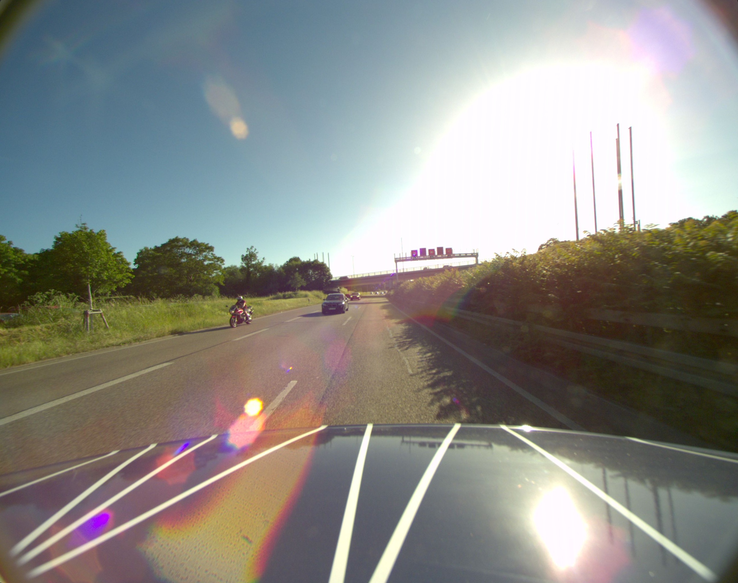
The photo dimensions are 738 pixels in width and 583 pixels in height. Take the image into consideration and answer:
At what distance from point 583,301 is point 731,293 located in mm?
1745

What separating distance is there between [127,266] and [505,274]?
46.9 meters

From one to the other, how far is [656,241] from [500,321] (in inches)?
147

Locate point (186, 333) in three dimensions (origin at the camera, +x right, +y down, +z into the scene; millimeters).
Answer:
(-8806, 1887, 12416)

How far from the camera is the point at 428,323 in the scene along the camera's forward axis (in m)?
13.2

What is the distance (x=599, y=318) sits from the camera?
405 centimetres

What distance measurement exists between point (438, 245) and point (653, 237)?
5095 cm

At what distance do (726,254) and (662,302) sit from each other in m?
0.93

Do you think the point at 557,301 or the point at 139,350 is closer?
the point at 557,301

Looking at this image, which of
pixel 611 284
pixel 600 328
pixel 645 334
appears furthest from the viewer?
pixel 611 284

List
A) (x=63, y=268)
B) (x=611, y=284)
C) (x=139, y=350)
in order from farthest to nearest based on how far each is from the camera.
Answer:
(x=63, y=268)
(x=139, y=350)
(x=611, y=284)

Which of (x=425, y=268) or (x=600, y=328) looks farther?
(x=425, y=268)

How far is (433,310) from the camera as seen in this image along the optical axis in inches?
519

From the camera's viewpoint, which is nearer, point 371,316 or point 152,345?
point 152,345

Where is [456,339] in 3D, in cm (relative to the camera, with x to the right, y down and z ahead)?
(295, 154, 887)

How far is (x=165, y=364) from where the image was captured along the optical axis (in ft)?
22.2

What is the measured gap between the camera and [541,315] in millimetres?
5439

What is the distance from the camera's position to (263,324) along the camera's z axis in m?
15.1

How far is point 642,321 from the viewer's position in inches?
138

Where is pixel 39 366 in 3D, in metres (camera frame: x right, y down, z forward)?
(-9.12, 1.99, 7.14)

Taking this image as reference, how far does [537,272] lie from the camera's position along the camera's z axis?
618 centimetres

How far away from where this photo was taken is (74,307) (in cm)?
1355

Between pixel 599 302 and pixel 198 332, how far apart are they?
603 inches
